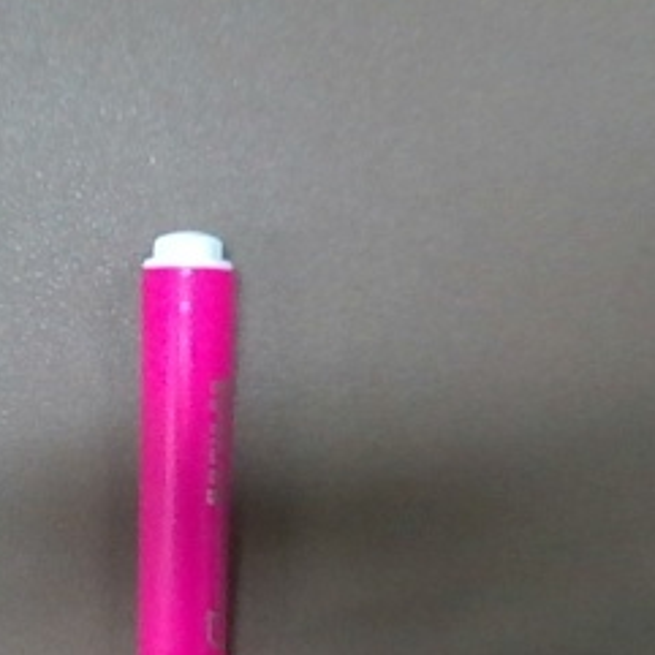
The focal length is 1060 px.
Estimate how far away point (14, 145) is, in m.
0.180
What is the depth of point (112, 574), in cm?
18.7
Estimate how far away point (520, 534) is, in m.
0.191
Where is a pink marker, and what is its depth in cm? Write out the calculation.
Position in the image: (191, 286)
Opposite edges: (140, 617), (227, 618)
Apparent size = sqrt((227 - 140)^2 + (618 - 617)^2) = 87 px
Actual size ≈ 1.5 cm
Distance = focal length * actual size / apparent size = 1060 * 1.5 / 87 = 18.3 cm
